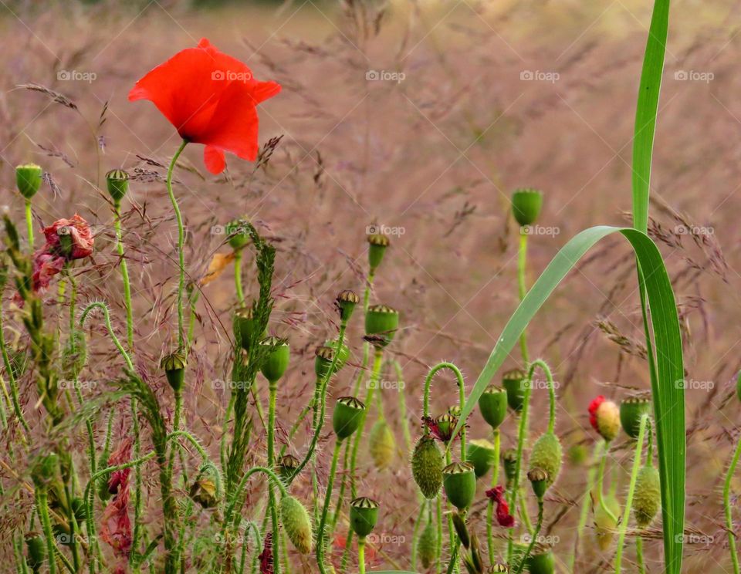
How wide must the gripper open to fit around the drooping poppy bud near (428, 466)?
1.1 cm

How big is the drooping poppy bud near (428, 466) along its longest side?
2.1 cm

Work out how far the curved poppy stem near (179, 248) is from the camera's viewpoint.
49.1 cm

Find the depth of the drooping poppy bud near (428, 466).
49.7 cm

